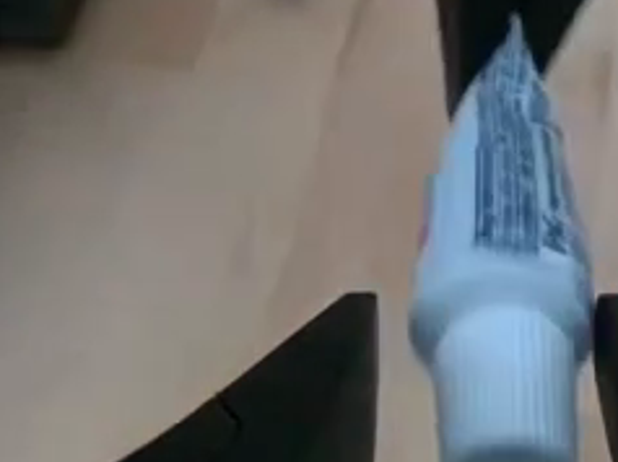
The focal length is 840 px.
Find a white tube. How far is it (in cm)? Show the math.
Location: (502, 291)
Endpoints: (419, 268), (588, 268)
Apparent span = 588 - 419 = 169 px
Actual span ≈ 2.2 cm
Distance from the camera = focal length · actual span / apparent span = 840 · 2.2 / 169 = 10.9 cm
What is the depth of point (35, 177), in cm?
25.6
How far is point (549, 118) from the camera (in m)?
0.134
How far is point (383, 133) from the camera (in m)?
0.271
